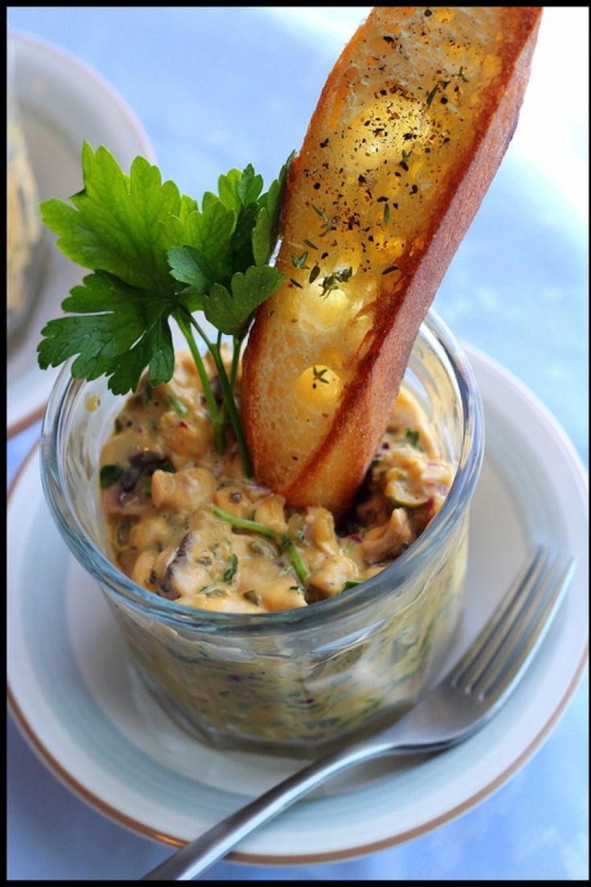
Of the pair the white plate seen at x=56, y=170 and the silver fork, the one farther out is the white plate.
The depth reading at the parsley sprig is 13 inches.
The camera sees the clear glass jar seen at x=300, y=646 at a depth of 12 inches.
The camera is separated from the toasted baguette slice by 12 inches.
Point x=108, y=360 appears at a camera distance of 13 inches.
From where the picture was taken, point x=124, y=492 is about 14 inches away.
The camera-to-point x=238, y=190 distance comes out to 12 inches.
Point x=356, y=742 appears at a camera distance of 14 inches.
